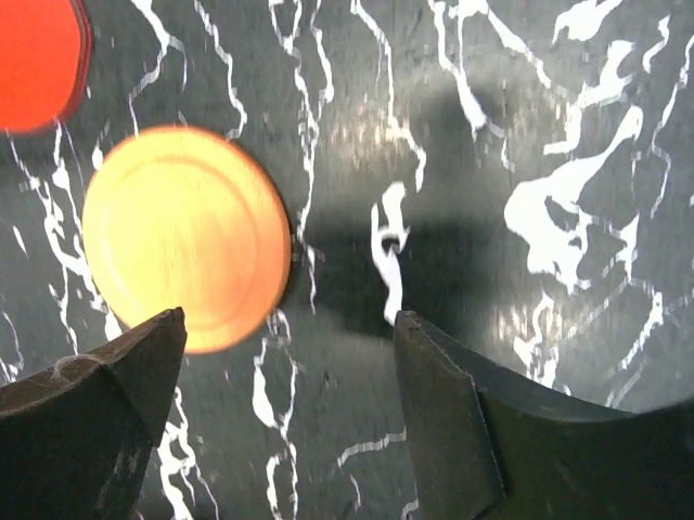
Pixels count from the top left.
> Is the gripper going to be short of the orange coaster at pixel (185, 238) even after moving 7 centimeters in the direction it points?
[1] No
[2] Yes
[1] No
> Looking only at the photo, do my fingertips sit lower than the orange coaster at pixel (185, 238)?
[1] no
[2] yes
[2] yes
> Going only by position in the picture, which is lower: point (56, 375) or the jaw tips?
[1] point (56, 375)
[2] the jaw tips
[1] point (56, 375)
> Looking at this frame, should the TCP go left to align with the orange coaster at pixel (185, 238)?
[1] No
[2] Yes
[2] Yes
